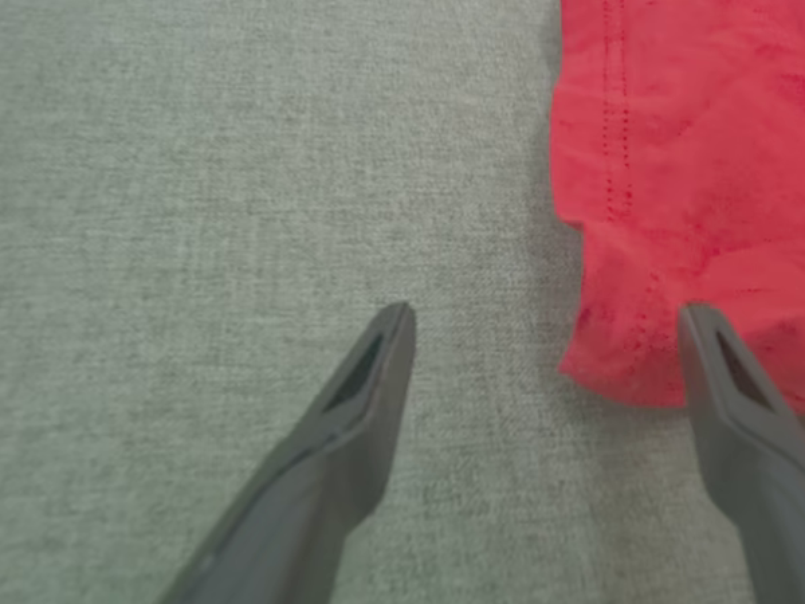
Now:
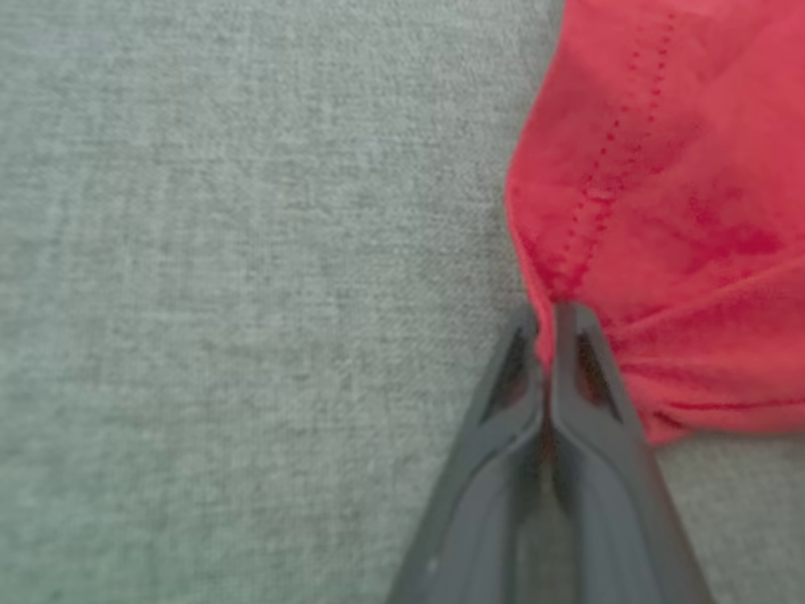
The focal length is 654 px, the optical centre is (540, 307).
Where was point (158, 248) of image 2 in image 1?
[254, 274]
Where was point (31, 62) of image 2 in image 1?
[154, 138]
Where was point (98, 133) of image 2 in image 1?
[207, 191]
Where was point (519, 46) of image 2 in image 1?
[512, 116]
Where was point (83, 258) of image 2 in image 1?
[204, 281]
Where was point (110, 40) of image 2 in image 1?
[209, 120]
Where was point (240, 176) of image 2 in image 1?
[309, 221]
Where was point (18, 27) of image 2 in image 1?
[141, 110]
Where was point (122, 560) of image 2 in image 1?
[242, 481]
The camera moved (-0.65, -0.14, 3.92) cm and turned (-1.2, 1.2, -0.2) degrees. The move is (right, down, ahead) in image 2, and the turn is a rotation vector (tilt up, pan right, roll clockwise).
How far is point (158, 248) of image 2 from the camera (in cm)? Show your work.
Same point in image 1: (254, 274)
Lens distortion: small
Corrected for the turn = (254, 274) rotated by (1.2, -1.2, 0.2) degrees = (237, 259)
Parallax in x = 237 - 158 = 79 px
Pixels from centre = 237 - 540 = -303 px
Depth = (focal length * move right - pixels from centre * move ahead) / parallax = (654 * (-0.65) - (-303) * 3.92) / 79 = (-425.1 - (-1187.76)) / 79 = 762.66 / 79 = 9.7 cm
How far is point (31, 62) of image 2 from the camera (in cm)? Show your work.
Same point in image 1: (154, 138)
Lens distortion: too large to triangulate
Estimated depth: about 10.5 cm
